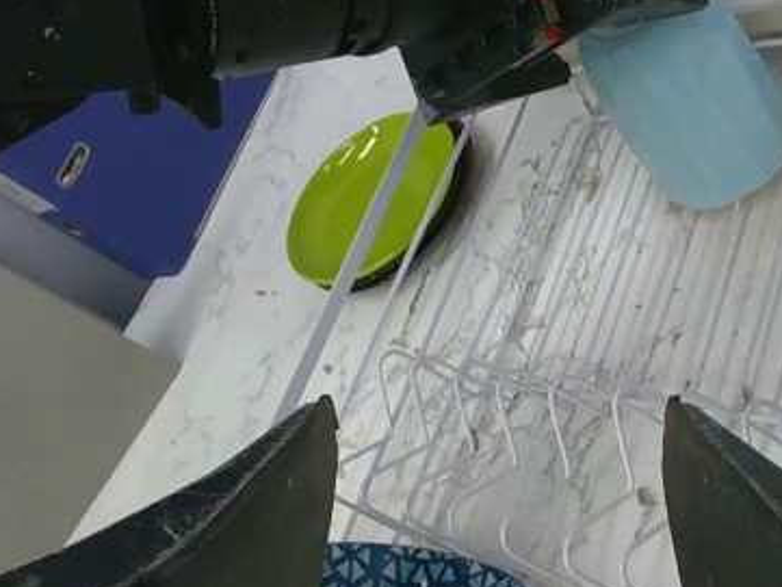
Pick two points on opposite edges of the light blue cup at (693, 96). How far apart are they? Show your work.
Actual size ≈ 7.4 cm
Edge pixels: (627, 140), (760, 54)
Size in pixels = sqrt((760 - 627)^2 + (140 - 54)^2) = 158 px
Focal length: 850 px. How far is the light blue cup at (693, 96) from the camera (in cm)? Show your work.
Distance from the camera = focal length * actual size / size in pixels = 850 * 7.4 / 158 = 39.8 cm
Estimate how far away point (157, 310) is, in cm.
75.8
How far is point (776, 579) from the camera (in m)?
0.09
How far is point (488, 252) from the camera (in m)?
0.56
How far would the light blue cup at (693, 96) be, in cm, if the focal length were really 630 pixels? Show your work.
Distance from the camera = focal length * actual size / size in pixels = 630 * 7.4 / 158 = 29.5 cm
